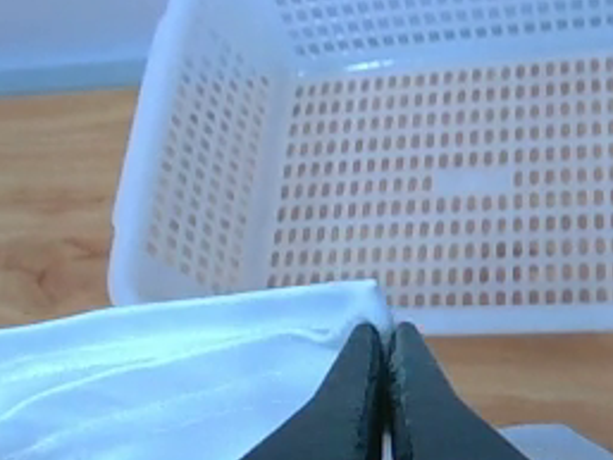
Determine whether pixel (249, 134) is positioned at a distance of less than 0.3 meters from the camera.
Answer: No.
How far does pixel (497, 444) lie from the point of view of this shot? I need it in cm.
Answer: 9.4 centimeters.
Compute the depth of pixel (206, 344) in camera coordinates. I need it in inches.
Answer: 7.4 inches.
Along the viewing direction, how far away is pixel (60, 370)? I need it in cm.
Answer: 20.1 centimeters.
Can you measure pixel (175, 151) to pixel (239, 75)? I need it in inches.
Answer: 3.4 inches.
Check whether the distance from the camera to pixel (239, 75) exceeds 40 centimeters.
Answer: Yes.
